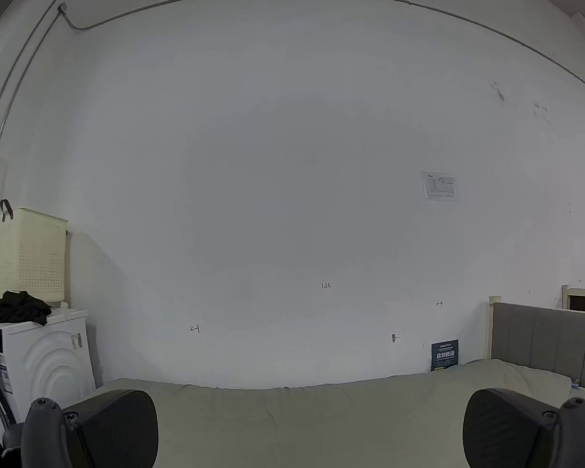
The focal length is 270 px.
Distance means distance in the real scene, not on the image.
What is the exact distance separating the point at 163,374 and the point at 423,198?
165.4 centimetres

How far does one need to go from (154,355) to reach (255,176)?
1.05m

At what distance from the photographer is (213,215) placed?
1307mm

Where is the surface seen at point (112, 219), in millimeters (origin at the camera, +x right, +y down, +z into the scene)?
(-994, -98, 1299)

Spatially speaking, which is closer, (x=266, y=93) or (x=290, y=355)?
(x=290, y=355)

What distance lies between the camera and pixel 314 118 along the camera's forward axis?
1.41 m

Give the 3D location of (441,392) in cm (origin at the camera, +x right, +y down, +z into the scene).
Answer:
(60.6, 64.0, 86.6)

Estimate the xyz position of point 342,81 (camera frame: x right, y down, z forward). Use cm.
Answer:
(28.0, -92.1, 145.6)

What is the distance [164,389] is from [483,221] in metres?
1.90

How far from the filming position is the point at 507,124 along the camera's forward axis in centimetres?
143.8

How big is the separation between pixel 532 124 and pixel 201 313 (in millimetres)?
2608

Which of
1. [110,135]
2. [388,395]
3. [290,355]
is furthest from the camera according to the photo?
[110,135]

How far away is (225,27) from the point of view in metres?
1.53

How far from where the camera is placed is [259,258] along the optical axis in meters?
1.28

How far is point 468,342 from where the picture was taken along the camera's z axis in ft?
3.98

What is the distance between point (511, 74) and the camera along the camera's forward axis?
152.1 centimetres

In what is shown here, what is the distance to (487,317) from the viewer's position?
1213mm

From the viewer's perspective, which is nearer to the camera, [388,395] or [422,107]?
[388,395]

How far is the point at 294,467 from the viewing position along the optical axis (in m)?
0.53

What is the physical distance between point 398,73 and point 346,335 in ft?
5.32

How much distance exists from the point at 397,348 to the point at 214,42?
2167 mm

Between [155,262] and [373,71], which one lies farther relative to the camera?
[373,71]

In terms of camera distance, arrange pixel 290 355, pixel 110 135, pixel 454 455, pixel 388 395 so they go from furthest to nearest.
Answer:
pixel 110 135
pixel 290 355
pixel 388 395
pixel 454 455
